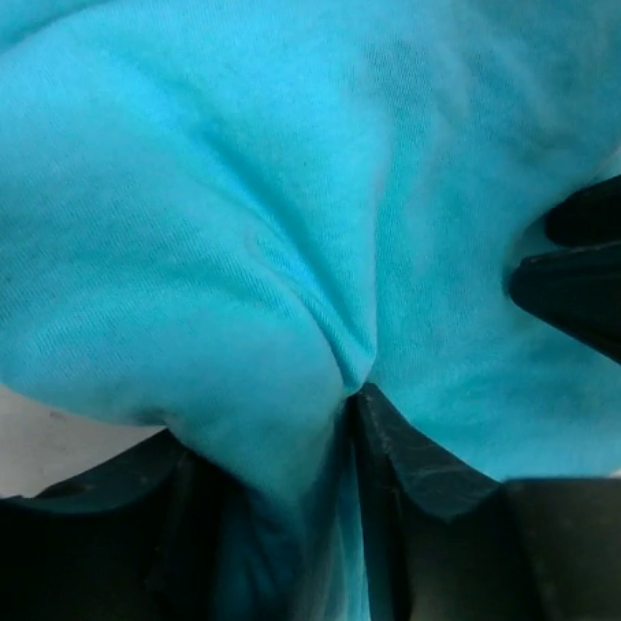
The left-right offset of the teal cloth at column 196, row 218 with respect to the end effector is 0.017 m left.
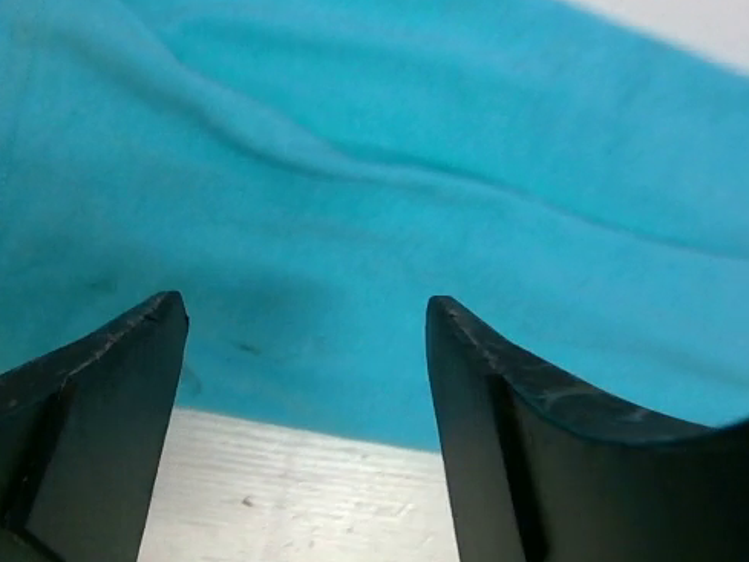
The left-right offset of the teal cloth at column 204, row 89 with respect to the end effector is 0.035 m left.
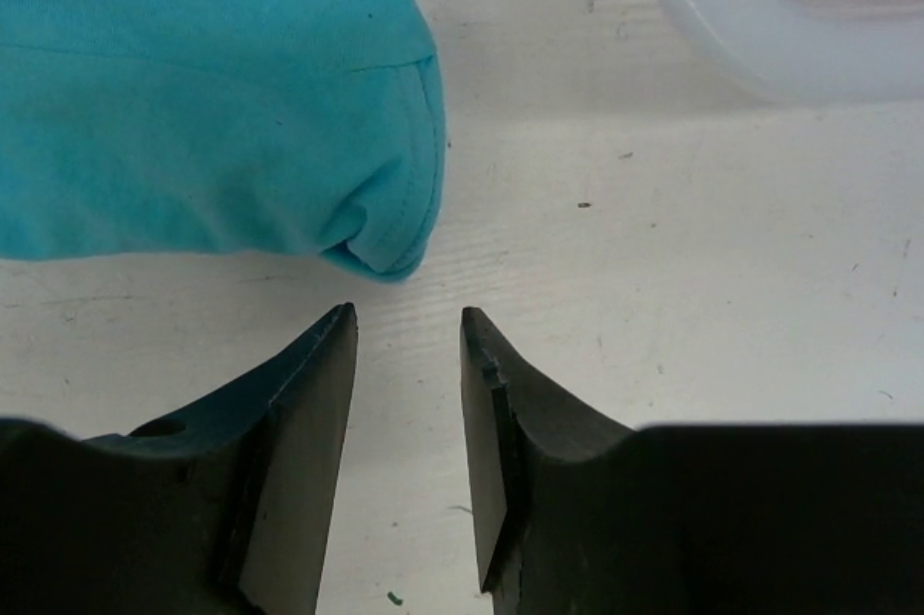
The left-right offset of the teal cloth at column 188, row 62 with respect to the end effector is 0.060 m left.
